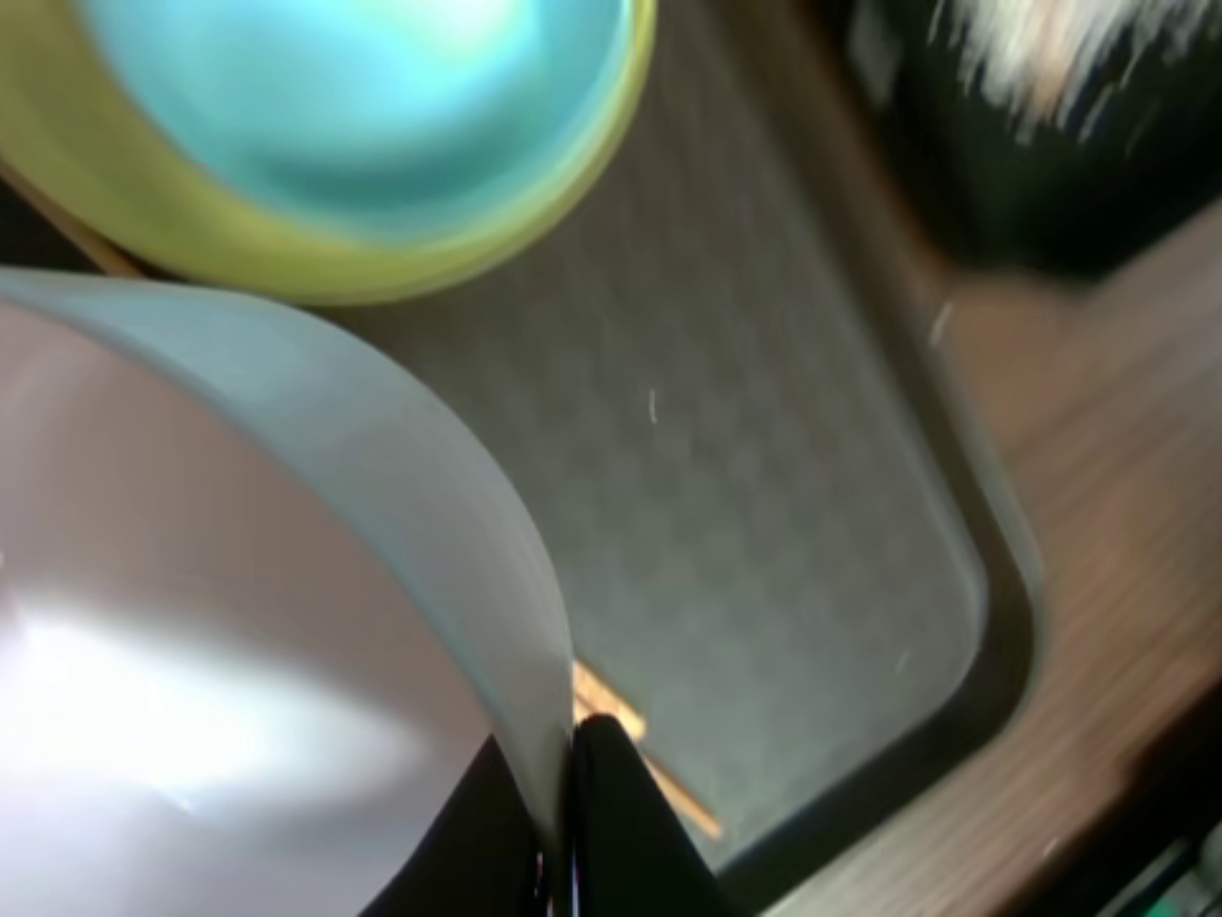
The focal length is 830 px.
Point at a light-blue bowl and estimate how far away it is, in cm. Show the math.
Position in the image: (383, 113)
Opposite edges: (151, 120), (591, 120)
Apparent size = 591 - 151 = 440 px
Real size ≈ 11.6 cm
Distance = focal length × real size / apparent size = 830 × 11.6 / 440 = 21.9 cm
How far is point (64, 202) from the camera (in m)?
0.208
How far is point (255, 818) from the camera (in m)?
0.125
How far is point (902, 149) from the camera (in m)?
0.267
